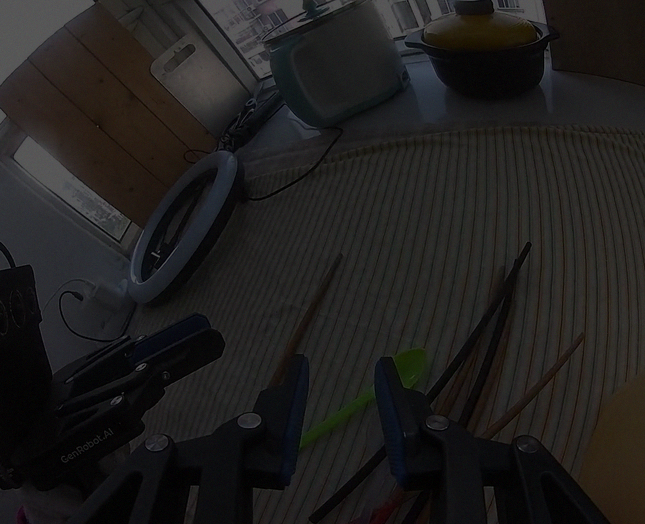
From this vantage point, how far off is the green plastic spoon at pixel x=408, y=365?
18.7 centimetres.
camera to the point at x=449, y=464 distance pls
5.6 centimetres.
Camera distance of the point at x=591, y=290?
14.9 centimetres.
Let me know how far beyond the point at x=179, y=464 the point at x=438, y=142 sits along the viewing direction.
22.3 centimetres.
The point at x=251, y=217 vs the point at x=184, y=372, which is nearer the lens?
The point at x=184, y=372.
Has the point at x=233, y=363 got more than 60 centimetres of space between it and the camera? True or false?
False.
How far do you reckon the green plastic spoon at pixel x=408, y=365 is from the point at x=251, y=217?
25.7 centimetres.
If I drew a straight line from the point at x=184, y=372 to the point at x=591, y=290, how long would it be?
25.9 centimetres.
